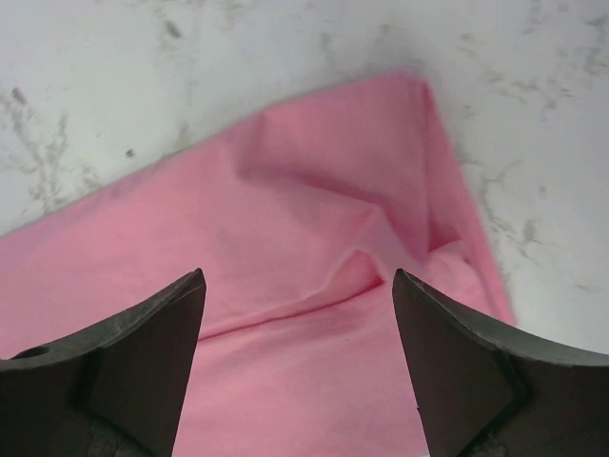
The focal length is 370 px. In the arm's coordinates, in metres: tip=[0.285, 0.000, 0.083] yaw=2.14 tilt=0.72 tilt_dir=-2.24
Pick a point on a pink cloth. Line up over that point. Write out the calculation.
Pink cloth: at (337, 189)
Going straight down, the gripper lands at: (333, 242)
Gap right in the image ≈ 0.002 m
Gap up in the image ≈ 0.031 m
Image right, in the arm's axes = (cos(yaw), sin(yaw)) = (cos(2.14), sin(2.14)) = (-0.539, 0.842)
Image up, in the arm's axes = (-sin(yaw), cos(yaw)) = (-0.842, -0.539)
Move = gap right × image right + gap up × image up = 0.002 × (-0.539, 0.842) + 0.031 × (-0.842, -0.539) = (-0.027, -0.015) m
Goal = tip + move = (0.285, 0.000) + (-0.027, -0.015) = (0.258, -0.015) m
Length of the move = √((-0.027)² + (-0.015)²) = 0.031 m
Already lined up (within 0.02 m)? 0.031 ≥ 0.02, so no
